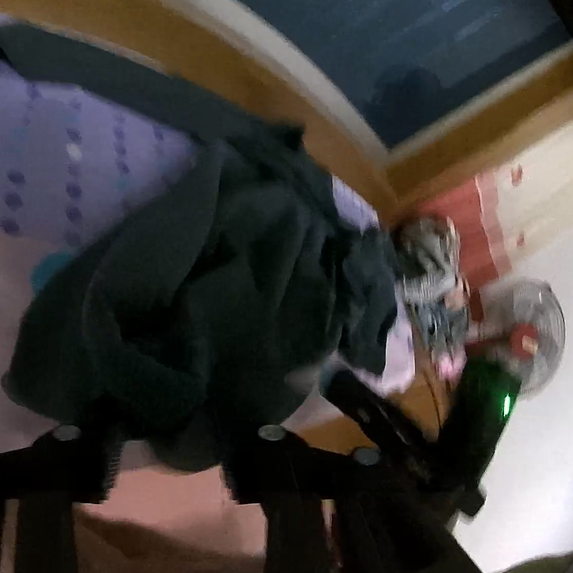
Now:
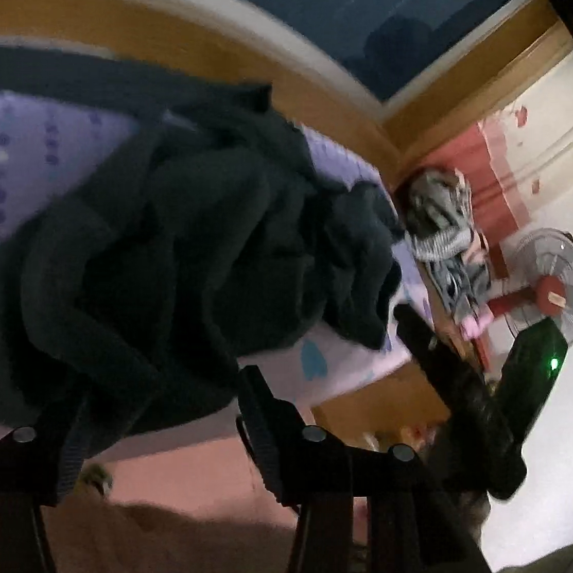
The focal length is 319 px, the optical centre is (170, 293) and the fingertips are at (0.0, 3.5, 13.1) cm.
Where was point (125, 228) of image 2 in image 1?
[200, 252]
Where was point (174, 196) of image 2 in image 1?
[238, 227]
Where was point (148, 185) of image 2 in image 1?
[219, 214]
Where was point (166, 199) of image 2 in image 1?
[232, 225]
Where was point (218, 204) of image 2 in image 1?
[267, 237]
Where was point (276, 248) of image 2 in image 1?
[305, 281]
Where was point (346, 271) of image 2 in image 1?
[358, 305]
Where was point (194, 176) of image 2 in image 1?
[255, 210]
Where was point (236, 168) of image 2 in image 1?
[281, 204]
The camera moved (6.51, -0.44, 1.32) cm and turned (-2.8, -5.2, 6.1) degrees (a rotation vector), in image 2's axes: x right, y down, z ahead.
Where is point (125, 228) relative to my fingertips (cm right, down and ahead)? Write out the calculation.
Match in image 1: (200, 252)
Lens distortion: small
Corrected for the turn = (200, 252) rotated by (2.8, 5.2, -6.1) degrees = (224, 231)
Disparity in x = 224 - 125 = 99 px
Pixels from centre = 224 - 170 = 54 px
Depth = (focal length * move right - pixels from centre * move ahead) / disparity = (319 * 6.51 - 54 * 1.32) / 99 = (2076.69 - 71.28) / 99 = 2005.41 / 99 = 20.3 cm
Right of the camera = (x - centre x) * depth / focal length = (125 - 170) * 20.3 / 319 = -2.9 cm
Down from the camera = (y - centre y) * depth / focal length = (228 - 293) * 20.3 / 319 = -4.1 cm
Offset = (right, down, depth) - fingertips = (-2.9, -4.1, 20.3) - (0.0, 3.5, 13.1) = (-2.9, -7.6, 7.2) cm
If I closed now, would that point be between the fingertips? no
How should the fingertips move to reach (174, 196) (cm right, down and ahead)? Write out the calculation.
Match in image 1: (238, 227)
Lens distortion: small
Corrected for the turn = (238, 227) rotated by (2.8, 5.2, -6.1) degrees = (261, 200)
Disparity in x = 261 - 174 = 87 px
Pixels from centre = 261 - 170 = 91 px
Depth = (focal length * move right - pixels from centre * move ahead) / disparity = (319 * 6.51 - 91 * 1.32) / 87 = (2076.69 - 120.12) / 87 = 1956.57 / 87 = 22.5 cm
Right of the camera ~ 0.3 cm
Down from the camera ~ -7.0 cm
Offset = (right, down, depth) - fingertips = (0.3, -7.0, 22.5) - (0.0, 3.5, 13.1) = (0.3, -10.5, 9.4) cm
If I closed now, would that point be between the fingertips? no
